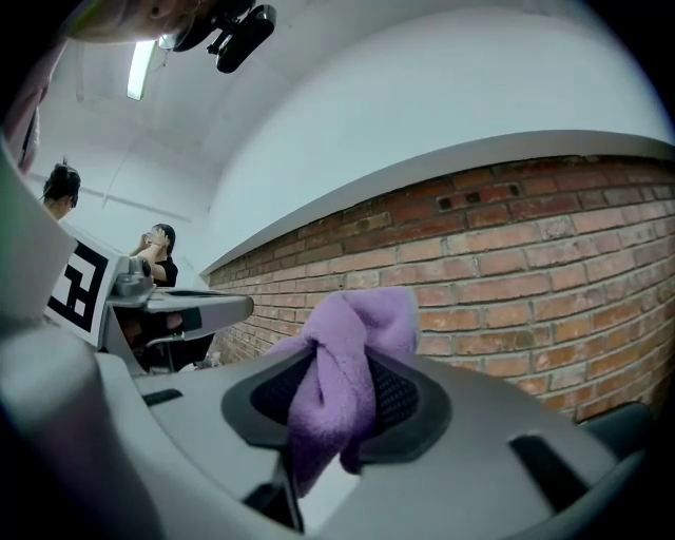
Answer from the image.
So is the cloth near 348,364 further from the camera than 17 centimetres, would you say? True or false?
False.

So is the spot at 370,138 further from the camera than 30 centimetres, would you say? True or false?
True.

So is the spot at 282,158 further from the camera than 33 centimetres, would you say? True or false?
True.

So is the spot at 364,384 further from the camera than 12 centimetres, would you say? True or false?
False.

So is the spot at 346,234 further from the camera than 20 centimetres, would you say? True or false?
True.

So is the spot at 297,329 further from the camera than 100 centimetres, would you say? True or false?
False.

